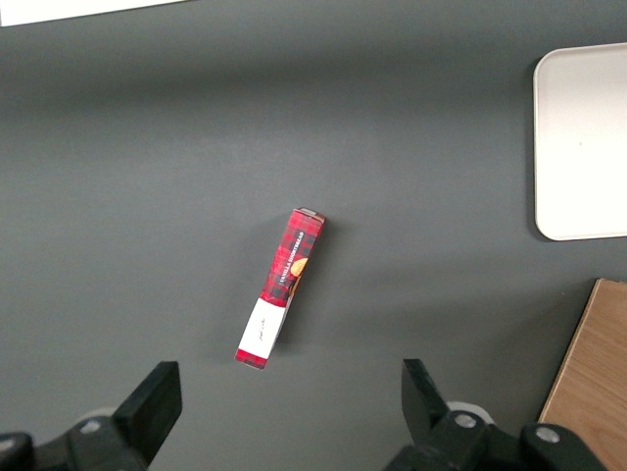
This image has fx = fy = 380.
dist pixel (x=471, y=269) to pixel (x=415, y=323) (inches)	4.4
depth of pixel (x=89, y=202) (inches)	21.9
camera depth of pixel (x=415, y=323) (inches)	22.2
